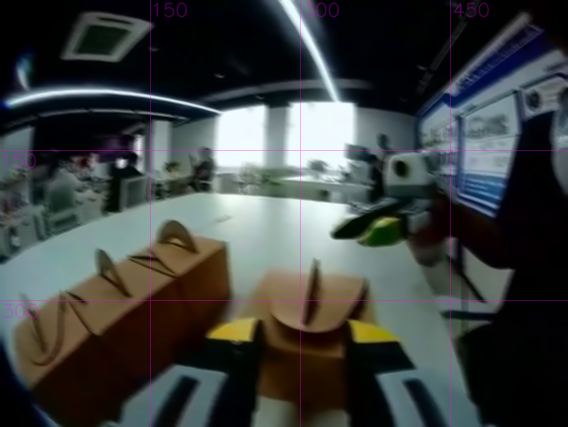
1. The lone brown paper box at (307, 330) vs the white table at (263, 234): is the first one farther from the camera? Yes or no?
No.
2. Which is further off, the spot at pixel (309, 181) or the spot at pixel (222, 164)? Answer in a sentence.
Comparing the spot at pixel (222, 164) and the spot at pixel (309, 181), the more distant object is the spot at pixel (222, 164).
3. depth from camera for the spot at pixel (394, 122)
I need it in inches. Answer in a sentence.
Along the camera's viewing axis, the spot at pixel (394, 122) is 147.8 in out.
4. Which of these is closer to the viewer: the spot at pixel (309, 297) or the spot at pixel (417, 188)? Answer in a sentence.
Looking at the spot at pixel (309, 297) and the spot at pixel (417, 188), what sits nearer the lens is the spot at pixel (309, 297).
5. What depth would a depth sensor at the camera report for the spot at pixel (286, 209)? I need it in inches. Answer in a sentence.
In this image, the depth of the spot at pixel (286, 209) is roughly 32.8 in.
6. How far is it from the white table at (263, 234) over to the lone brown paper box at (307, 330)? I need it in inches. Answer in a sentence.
The 3D distance between the white table at (263, 234) and the lone brown paper box at (307, 330) comes to 17.2 in.
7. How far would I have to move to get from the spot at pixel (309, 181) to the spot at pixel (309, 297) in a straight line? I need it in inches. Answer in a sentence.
The direct distance between the spot at pixel (309, 181) and the spot at pixel (309, 297) works out to 102.6 in.
